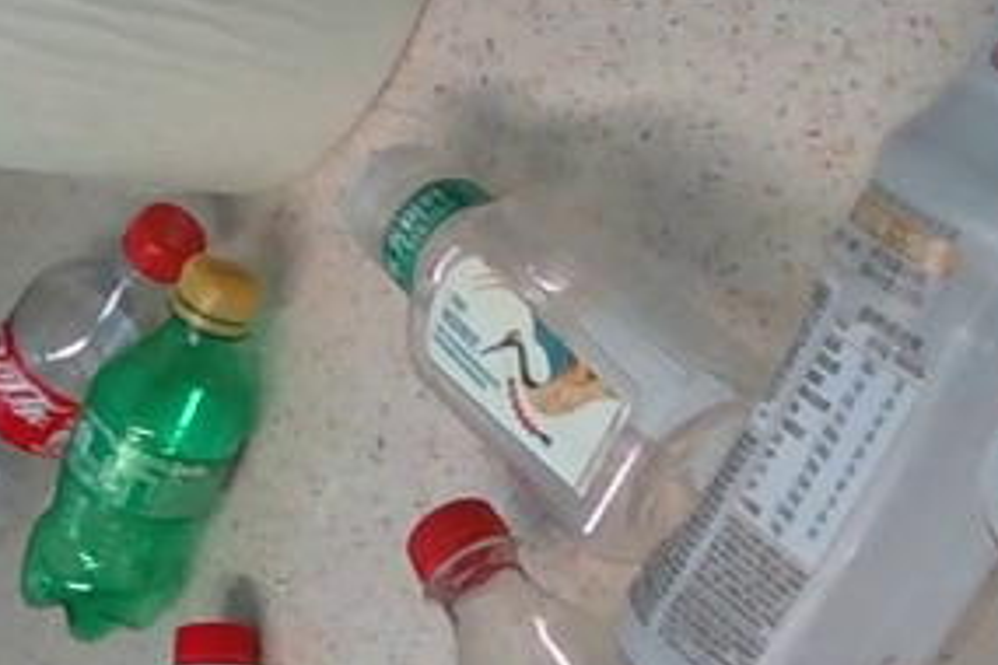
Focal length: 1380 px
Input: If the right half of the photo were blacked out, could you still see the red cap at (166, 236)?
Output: yes
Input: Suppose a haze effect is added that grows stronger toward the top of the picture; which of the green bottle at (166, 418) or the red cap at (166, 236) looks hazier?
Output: the red cap
